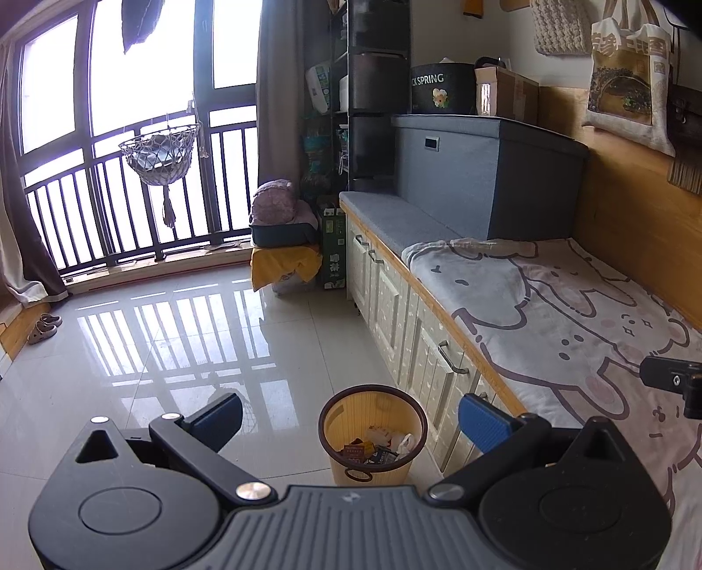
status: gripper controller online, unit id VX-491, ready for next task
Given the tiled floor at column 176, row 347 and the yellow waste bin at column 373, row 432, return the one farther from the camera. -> The tiled floor
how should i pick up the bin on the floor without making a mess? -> grip it by the rim and keep it upright so the stuff inside doesn't spill.
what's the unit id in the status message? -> the unit id is VX-491.
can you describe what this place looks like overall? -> it's a bright room with big windows, dark railings and a shiny pale floor. along the right there's a raised platform with cabinets underneath, a cartoon-patterned cover and a big grey storage box on top. bags hang on the wall and a gripper shows at the bottom of the view.
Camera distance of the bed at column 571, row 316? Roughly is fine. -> 0.5 m
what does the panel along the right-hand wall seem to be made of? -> it looks like wood, or something with a wood finish.
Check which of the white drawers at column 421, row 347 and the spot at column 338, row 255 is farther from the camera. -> The spot at column 338, row 255
